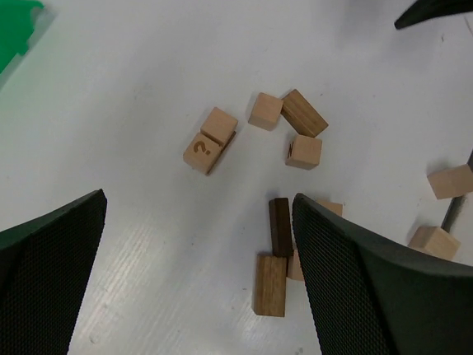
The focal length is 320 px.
[request] What would you say the width of the plain cube at (264, 115) is? Use meters.
[reply] Approx. 0.031 m
[request] Give me the range from the camera to the plain cube at (264, 115). Use meters.
[reply] Approx. 0.360 m
[request] How far is the question-mark cube at (203, 153) from me, looking through this camera? Use meters.
[reply] Approx. 0.329 m
[request] Estimate the camera's range to the slanted tan block at (431, 240). Use meters.
[reply] Approx. 0.338 m
